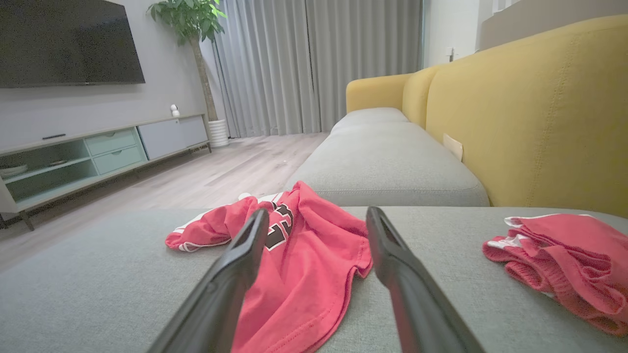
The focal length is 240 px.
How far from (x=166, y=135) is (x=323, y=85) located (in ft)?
7.289

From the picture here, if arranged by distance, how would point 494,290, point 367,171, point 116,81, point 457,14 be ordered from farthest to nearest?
point 116,81, point 457,14, point 367,171, point 494,290

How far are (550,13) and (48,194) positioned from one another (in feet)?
9.220

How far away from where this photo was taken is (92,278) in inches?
12.88

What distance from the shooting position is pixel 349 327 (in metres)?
0.217

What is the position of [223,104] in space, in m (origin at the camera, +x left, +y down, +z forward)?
(1.485, -1.526, 3.961)

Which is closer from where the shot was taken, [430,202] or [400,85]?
[430,202]

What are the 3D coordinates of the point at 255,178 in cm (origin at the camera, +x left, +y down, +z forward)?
(47.2, -14.9, 194.2)

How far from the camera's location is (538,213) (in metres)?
0.391

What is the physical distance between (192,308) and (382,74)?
380.5 centimetres

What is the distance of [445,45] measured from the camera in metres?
2.059

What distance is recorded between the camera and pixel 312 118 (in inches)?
147.37

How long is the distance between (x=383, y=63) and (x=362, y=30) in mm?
513

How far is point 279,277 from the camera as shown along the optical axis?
248 mm

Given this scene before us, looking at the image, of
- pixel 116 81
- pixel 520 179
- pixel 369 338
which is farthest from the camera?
pixel 116 81

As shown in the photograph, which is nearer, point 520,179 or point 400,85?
point 520,179

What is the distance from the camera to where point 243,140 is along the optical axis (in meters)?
3.783

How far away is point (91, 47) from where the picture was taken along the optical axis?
195.3cm

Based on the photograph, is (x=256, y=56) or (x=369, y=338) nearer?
(x=369, y=338)

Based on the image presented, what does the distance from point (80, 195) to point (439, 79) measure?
2818 millimetres

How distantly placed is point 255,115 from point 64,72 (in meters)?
2.396

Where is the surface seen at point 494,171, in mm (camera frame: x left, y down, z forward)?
(-456, -64, 602)

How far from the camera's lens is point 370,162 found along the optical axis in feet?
2.422
